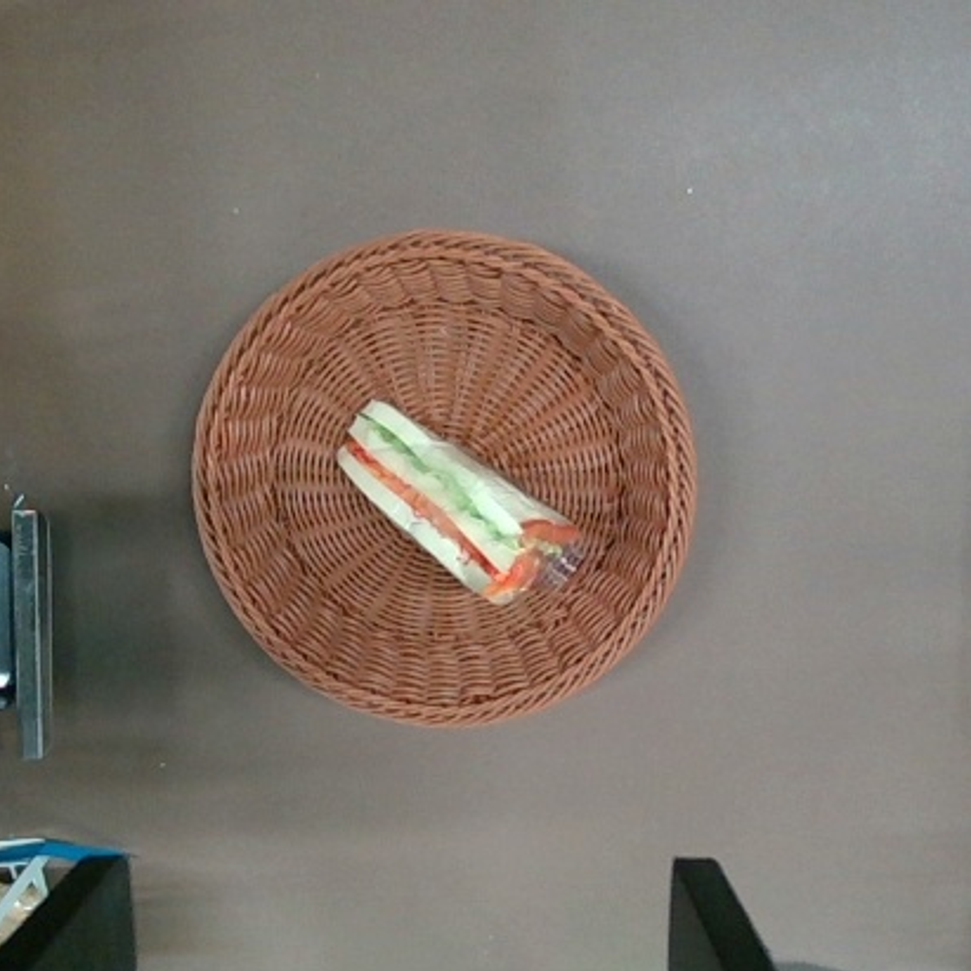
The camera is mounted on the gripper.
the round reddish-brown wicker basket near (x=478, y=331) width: 29 centimetres
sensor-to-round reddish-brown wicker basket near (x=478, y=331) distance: 54 centimetres
